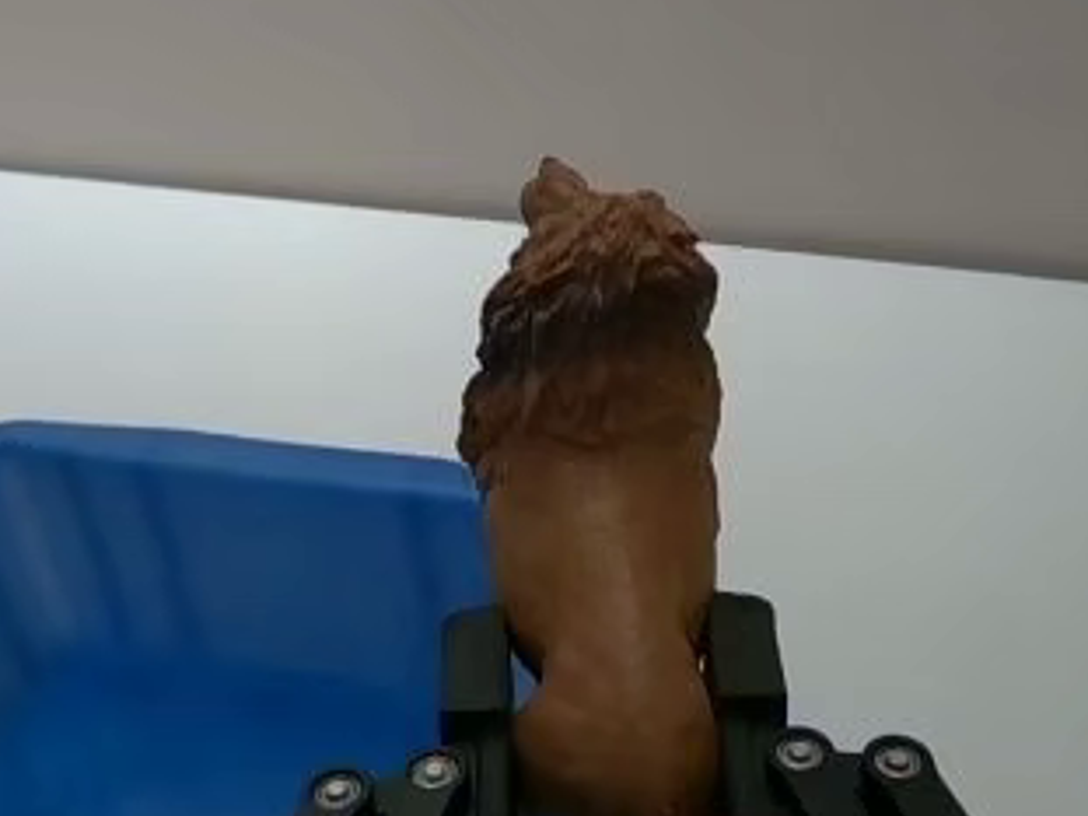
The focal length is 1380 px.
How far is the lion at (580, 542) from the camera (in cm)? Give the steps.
Real size ≈ 2.8 cm
Opposite edges: (488, 542), (715, 542)
Size in pixels = 715 - 488 = 227 px
Distance from the camera = focal length * real size / size in pixels = 1380 * 2.8 / 227 = 17.0 cm
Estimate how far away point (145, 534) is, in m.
0.358
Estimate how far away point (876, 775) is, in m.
0.143
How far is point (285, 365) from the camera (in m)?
0.509
